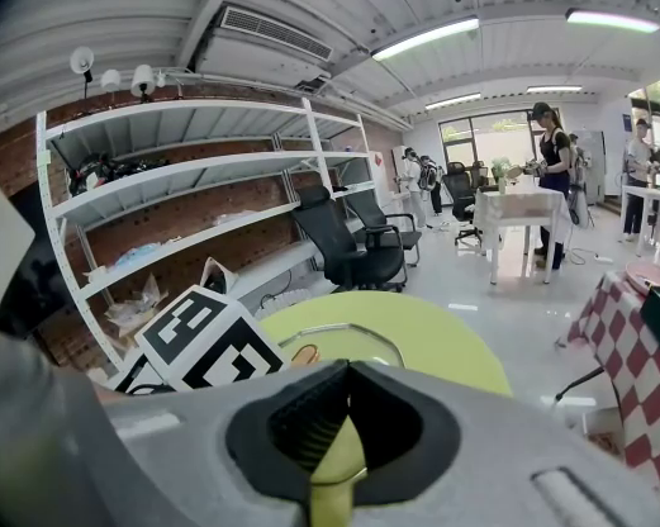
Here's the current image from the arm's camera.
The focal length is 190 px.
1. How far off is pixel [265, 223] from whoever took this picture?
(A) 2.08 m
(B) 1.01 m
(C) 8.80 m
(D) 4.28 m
(A) 2.08 m
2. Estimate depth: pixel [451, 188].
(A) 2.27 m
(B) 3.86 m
(A) 2.27 m
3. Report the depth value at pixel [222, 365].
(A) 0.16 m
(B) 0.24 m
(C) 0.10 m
(C) 0.10 m
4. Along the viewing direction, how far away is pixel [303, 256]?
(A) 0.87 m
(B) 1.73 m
(B) 1.73 m
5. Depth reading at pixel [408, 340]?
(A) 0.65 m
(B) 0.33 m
(B) 0.33 m
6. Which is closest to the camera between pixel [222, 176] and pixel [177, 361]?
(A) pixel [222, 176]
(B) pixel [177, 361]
(B) pixel [177, 361]
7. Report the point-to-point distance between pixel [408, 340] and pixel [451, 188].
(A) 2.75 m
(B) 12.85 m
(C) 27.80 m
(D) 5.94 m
(A) 2.75 m
